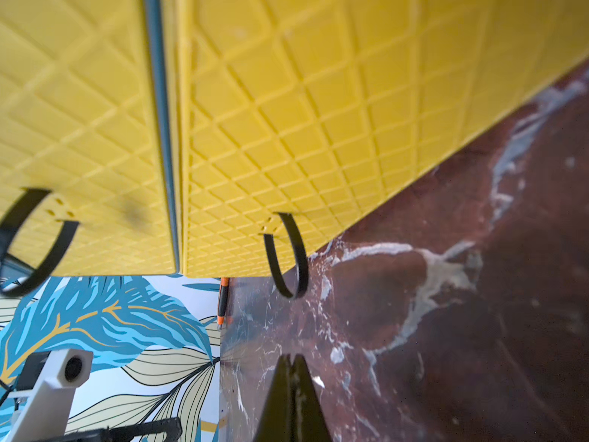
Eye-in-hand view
Query: From the fingertips, how would one move along the gripper's axes to arrive at the yellow drawer at (326,98)? (Unit: m) Roughly is fine.
Result: 0.01 m right, 0.09 m up, 0.01 m back
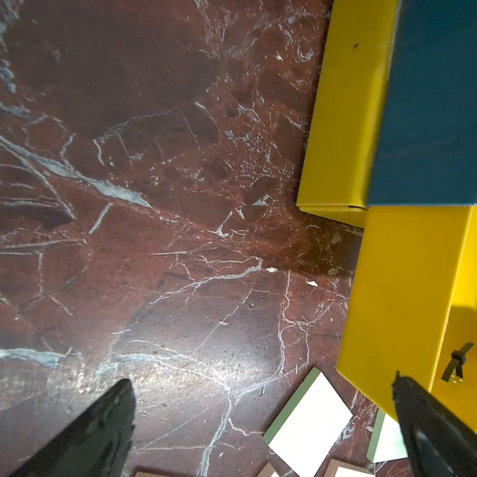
Query: From the fingertips, how would one move along the gripper's axes to arrive at the yellow toolbox at (428,265)? (Unit: m) Roughly is fine.
Result: 0.08 m right, 0.02 m up, 0.05 m forward
